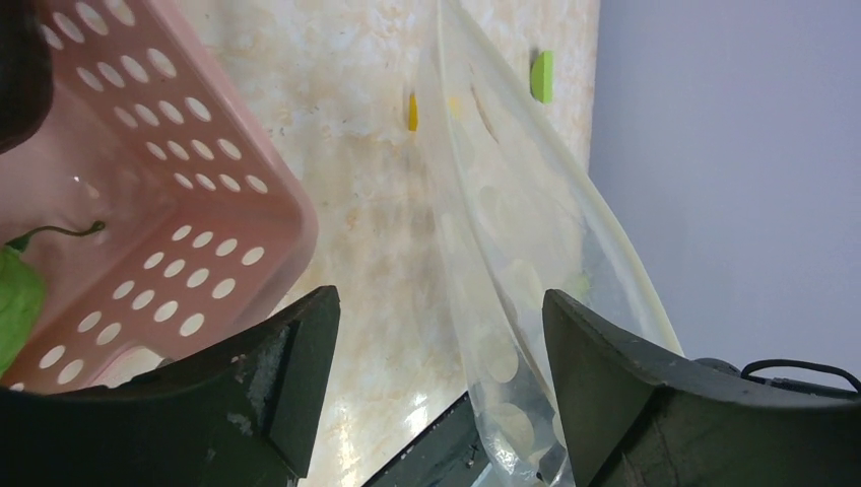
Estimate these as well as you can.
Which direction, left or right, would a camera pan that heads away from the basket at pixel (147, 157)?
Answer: Right.
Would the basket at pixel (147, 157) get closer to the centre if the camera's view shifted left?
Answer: Yes.
